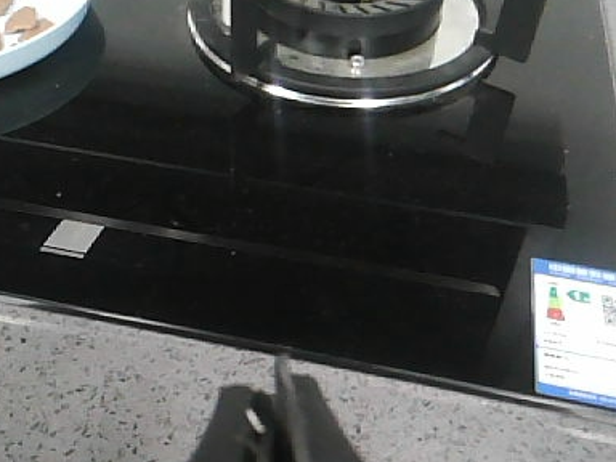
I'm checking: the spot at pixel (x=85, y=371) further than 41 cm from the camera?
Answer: nope
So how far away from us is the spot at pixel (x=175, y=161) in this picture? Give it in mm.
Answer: approximately 359 mm
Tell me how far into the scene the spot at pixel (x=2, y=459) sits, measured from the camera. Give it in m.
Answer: approximately 0.255 m
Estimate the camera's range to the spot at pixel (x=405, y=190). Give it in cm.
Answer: approximately 35.7 cm
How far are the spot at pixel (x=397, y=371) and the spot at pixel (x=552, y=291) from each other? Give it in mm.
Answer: approximately 76 mm
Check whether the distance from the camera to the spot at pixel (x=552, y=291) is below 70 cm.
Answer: yep
